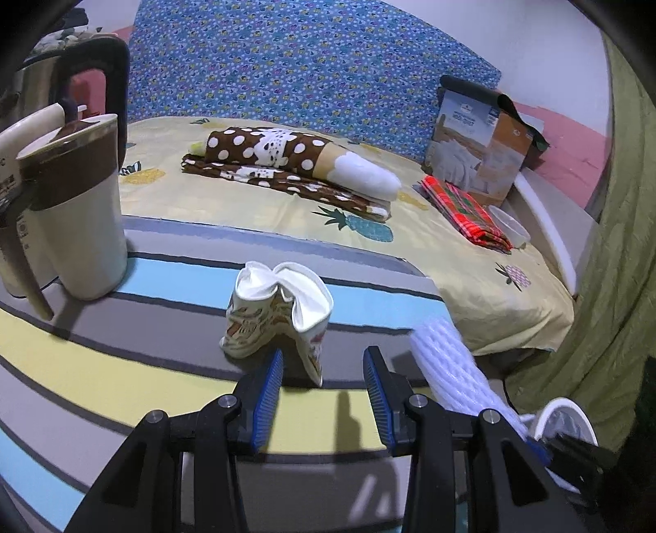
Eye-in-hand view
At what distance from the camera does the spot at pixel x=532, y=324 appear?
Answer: 54 centimeters.
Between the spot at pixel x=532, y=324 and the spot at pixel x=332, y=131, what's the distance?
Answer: 113 centimeters.
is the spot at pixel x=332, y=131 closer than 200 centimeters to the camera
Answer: Yes.
